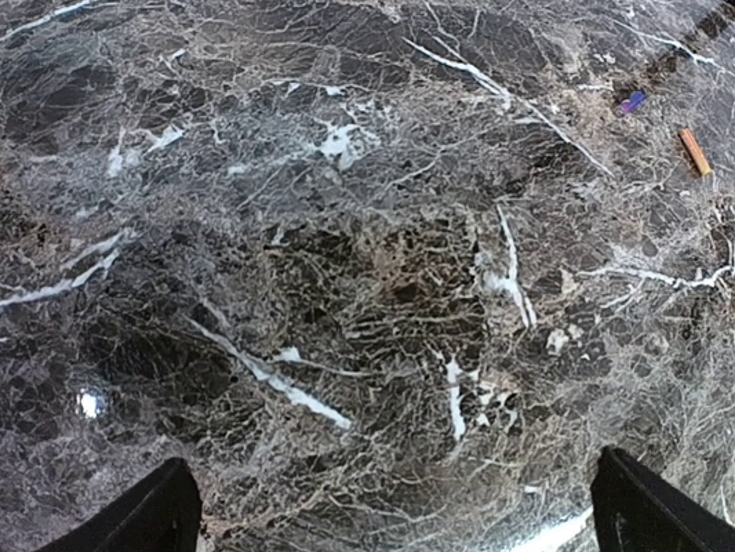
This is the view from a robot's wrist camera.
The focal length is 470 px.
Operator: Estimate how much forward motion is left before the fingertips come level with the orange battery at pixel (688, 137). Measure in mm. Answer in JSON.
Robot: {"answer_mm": 291}
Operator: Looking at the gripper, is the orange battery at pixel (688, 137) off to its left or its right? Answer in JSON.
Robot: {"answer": "right"}
